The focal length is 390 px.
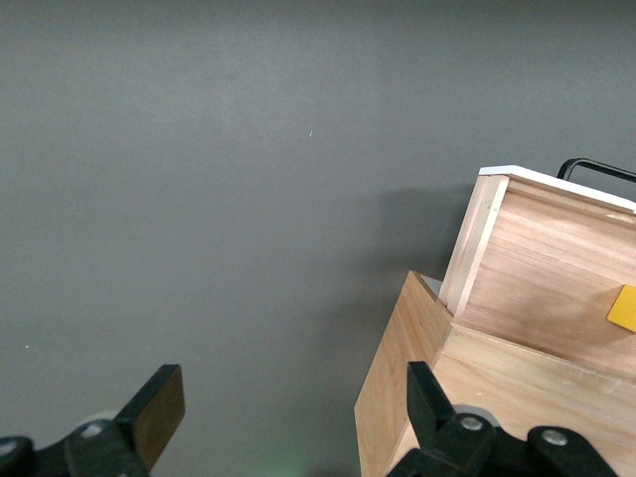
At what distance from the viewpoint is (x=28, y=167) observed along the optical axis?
577mm

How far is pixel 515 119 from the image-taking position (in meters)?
0.55

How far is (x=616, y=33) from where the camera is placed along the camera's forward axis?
1.709 feet

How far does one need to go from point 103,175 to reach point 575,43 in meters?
0.70

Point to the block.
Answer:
[624, 309]

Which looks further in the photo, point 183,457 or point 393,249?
point 183,457

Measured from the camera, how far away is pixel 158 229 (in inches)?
23.38

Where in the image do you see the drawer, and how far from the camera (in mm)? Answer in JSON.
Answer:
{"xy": [536, 268], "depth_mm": 465}

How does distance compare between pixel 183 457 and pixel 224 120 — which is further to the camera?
pixel 183 457

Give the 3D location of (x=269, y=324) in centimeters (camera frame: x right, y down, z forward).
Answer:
(-8.3, 13.2, 62.4)

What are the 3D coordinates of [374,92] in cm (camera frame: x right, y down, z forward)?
(7.5, -21.3, 54.5)

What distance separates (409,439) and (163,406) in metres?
0.36

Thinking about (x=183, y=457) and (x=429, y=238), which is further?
(x=183, y=457)

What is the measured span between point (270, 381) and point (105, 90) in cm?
51.5

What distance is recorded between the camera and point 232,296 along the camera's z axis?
0.61 meters

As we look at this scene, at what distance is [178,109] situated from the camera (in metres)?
0.56

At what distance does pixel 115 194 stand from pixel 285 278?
28.9 cm

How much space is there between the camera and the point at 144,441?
0.388 feet

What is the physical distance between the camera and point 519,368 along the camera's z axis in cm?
39.7
